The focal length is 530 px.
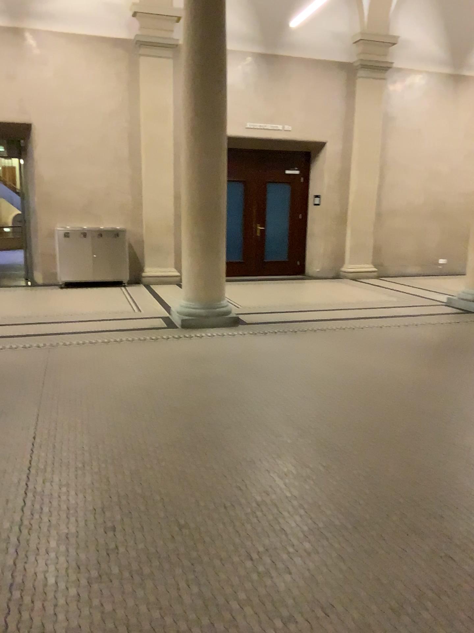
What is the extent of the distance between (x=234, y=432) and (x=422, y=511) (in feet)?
3.99

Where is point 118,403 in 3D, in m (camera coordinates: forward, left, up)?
(3.72, 0.83, -0.66)

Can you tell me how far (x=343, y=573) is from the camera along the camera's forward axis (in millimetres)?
2020

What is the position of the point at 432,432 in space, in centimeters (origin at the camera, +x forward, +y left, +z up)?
(332, -124, -78)

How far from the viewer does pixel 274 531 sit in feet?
7.48

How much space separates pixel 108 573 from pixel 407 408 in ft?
8.05

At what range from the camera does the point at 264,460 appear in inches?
116

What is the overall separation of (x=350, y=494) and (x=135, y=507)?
104 cm

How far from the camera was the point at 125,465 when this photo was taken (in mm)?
2836

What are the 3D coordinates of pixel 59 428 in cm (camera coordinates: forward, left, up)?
(330, 111, -74)

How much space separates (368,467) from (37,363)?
3057 millimetres

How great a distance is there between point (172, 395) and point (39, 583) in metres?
2.00

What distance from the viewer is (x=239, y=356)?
16.3ft

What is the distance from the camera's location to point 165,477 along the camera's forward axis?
2719 millimetres

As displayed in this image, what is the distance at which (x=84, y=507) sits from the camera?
2.44 m

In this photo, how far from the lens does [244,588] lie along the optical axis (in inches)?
76.4

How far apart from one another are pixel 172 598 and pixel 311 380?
8.55 feet

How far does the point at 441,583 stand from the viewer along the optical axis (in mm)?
1987
